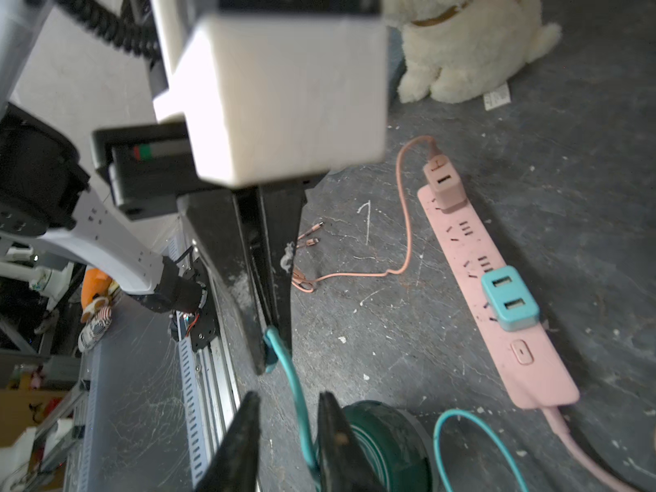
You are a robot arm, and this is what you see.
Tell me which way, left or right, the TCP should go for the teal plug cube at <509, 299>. right
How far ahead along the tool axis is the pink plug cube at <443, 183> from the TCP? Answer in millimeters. 224 mm
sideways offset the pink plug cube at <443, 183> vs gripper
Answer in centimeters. right by 15.6 cm
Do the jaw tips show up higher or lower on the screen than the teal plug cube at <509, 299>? lower
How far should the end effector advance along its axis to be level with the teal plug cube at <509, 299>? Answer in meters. 0.118 m
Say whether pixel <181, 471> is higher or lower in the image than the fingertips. lower
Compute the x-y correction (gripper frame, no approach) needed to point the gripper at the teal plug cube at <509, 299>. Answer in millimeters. right by 172 mm; down by 45 mm
